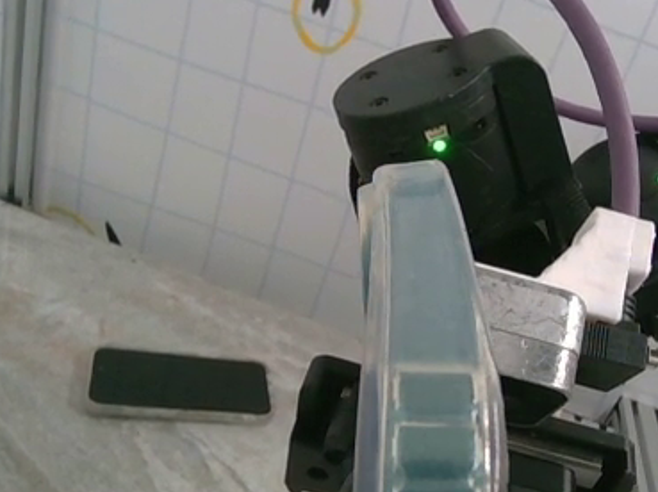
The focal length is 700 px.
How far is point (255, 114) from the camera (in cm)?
73.1
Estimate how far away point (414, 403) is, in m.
0.061
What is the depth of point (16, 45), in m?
0.705
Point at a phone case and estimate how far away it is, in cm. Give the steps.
Pixel: (421, 421)
Endpoints: (357, 424), (505, 424)
Apparent size = 505 − 357 = 148 px
True size ≈ 1.3 cm
Distance = focal length × true size / apparent size = 700 × 1.3 / 148 = 6.1 cm
